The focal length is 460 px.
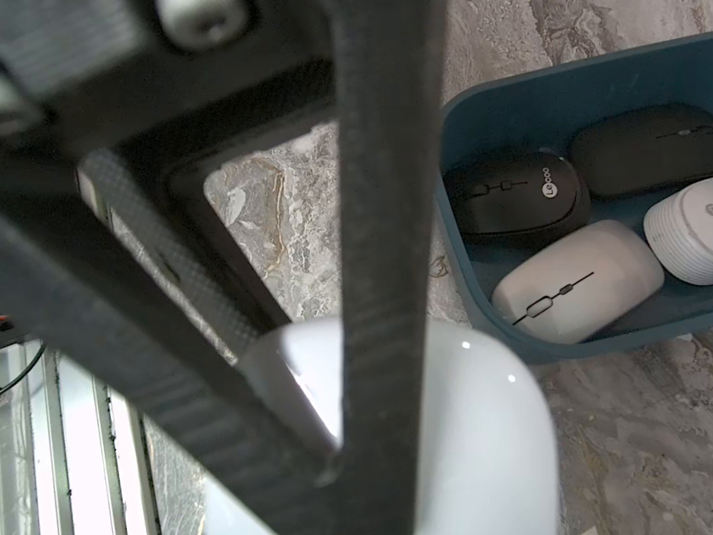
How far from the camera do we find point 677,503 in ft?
0.79

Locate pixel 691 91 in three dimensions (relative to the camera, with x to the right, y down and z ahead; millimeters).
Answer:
(228, -110, 306)

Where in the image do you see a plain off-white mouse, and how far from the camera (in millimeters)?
(575, 281), 268 millimeters

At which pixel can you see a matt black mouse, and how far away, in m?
[514,196], 0.294 m

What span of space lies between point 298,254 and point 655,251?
0.23 m

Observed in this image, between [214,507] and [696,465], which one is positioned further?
[696,465]

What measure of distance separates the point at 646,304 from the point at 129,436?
32.8cm

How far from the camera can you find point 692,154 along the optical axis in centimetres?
29.9

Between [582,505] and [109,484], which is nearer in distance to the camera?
[582,505]

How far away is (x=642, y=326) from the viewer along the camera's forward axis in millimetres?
263

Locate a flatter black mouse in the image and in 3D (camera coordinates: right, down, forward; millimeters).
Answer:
(653, 149), at (201, -73, 304)

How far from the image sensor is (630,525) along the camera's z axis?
23.8cm

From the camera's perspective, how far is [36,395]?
0.30 metres

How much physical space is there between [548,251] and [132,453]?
0.918ft

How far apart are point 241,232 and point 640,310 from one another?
26.9cm

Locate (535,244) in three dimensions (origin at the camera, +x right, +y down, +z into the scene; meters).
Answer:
(0.118, -0.014, 0.297)

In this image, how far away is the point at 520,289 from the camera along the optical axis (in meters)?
0.28

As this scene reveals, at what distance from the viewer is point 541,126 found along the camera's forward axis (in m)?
0.31

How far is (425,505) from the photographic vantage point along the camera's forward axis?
0.215 ft

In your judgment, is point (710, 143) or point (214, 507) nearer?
point (214, 507)
